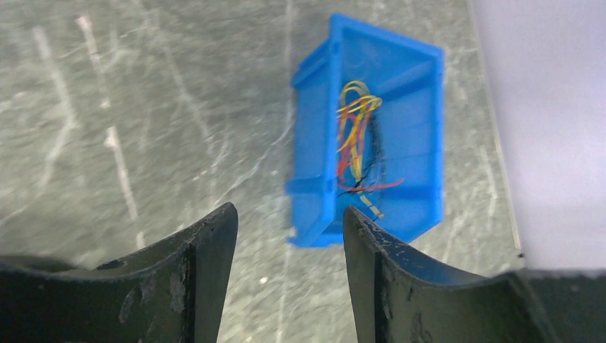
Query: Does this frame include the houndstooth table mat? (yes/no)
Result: No
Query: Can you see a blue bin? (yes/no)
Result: Yes
